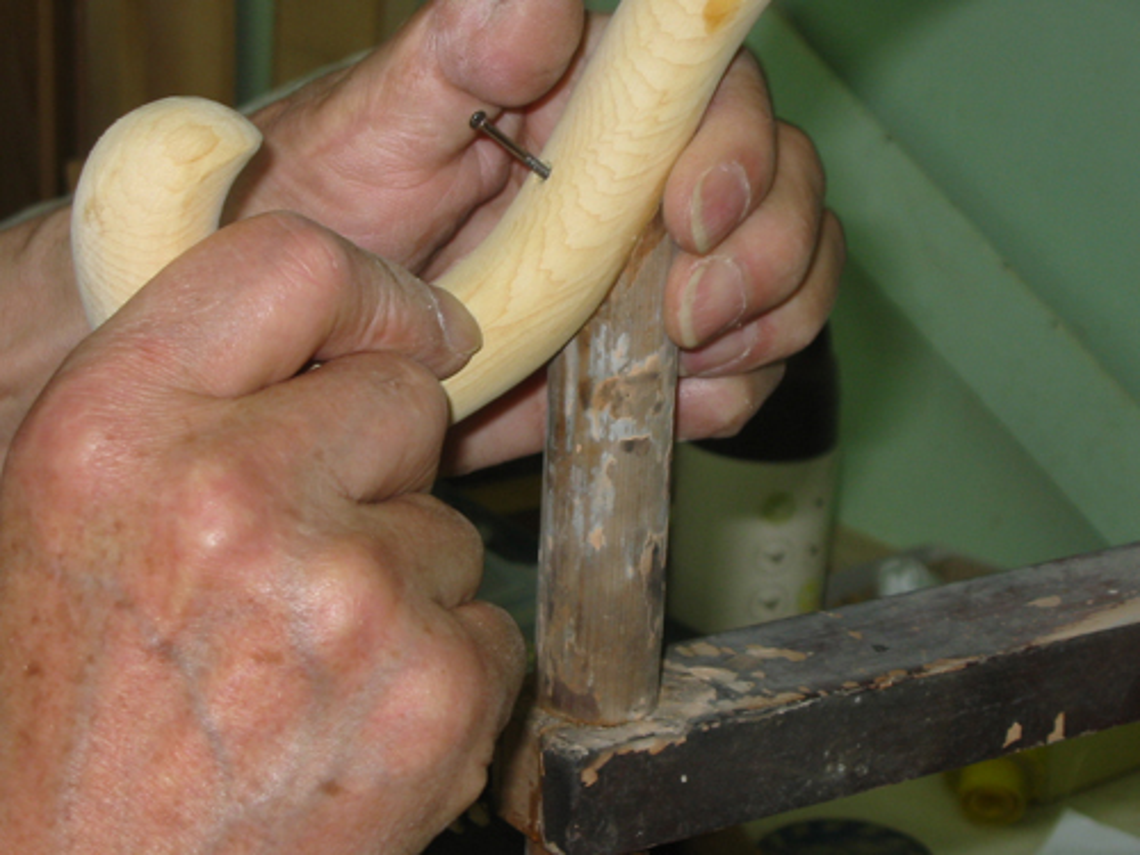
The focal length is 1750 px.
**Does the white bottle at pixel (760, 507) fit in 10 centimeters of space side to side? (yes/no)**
yes

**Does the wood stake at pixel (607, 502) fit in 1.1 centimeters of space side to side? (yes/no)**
no

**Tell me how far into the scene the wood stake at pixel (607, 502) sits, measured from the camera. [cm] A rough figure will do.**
31 centimeters

